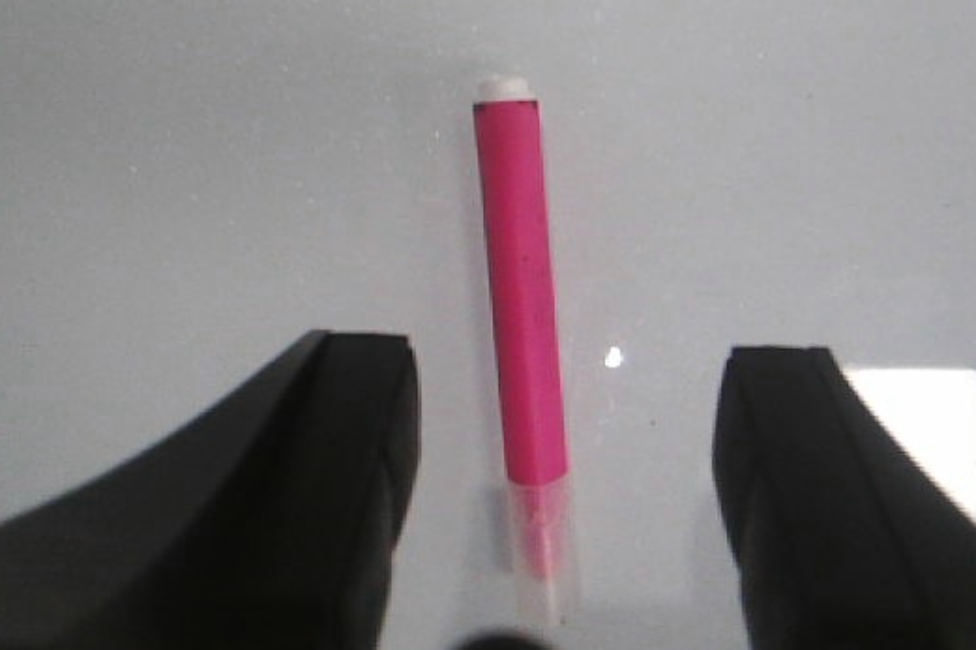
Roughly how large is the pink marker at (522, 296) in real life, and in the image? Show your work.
Actual span ≈ 13.7 cm
Edges: (503, 78), (551, 621)
Span in the image = sqrt((551 - 503)^2 + (621 - 78)^2) = 545 px
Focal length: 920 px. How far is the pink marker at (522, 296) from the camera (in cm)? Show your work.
Depth = focal length * actual span / span in the image = 920 * 13.7 / 545 = 23.1 cm
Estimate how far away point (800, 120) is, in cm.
23.1
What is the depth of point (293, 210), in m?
0.23
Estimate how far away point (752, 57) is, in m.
0.23
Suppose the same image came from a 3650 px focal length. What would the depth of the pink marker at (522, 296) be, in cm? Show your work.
Depth = focal length * actual span / span in the image = 3650 * 13.7 / 545 = 91.8 cm
